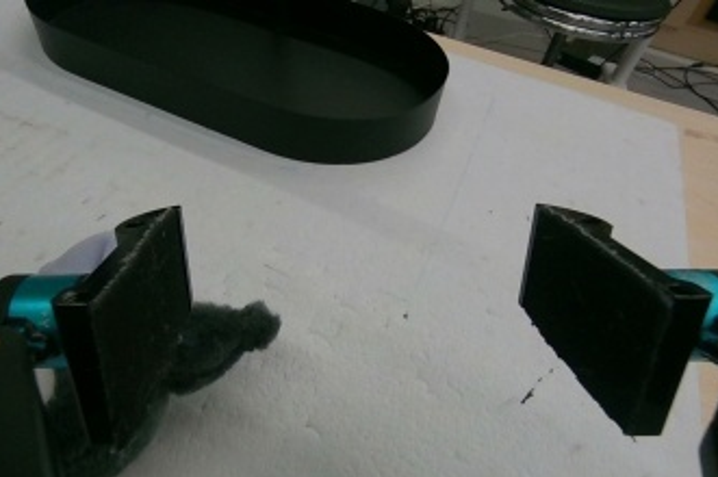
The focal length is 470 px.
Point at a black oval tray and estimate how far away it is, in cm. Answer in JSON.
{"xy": [306, 76], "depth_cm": 32.5}
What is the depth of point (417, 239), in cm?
23.2
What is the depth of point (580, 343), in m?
0.09
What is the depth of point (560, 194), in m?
0.27
